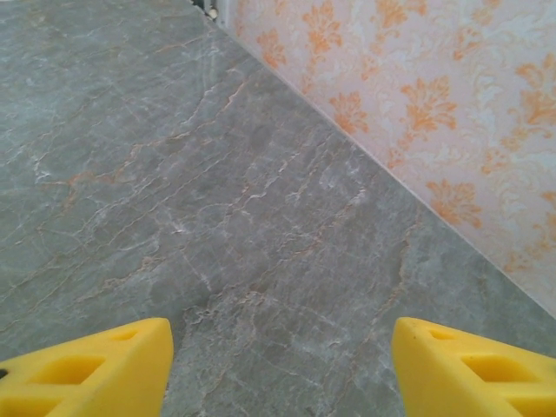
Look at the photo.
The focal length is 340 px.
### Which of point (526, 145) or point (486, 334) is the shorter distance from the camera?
Point (486, 334)

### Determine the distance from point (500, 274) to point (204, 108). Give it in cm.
26.8 centimeters

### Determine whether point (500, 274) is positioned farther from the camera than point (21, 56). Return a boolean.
False

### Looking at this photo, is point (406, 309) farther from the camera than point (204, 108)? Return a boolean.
False

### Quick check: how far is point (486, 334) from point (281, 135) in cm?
20.8 centimeters

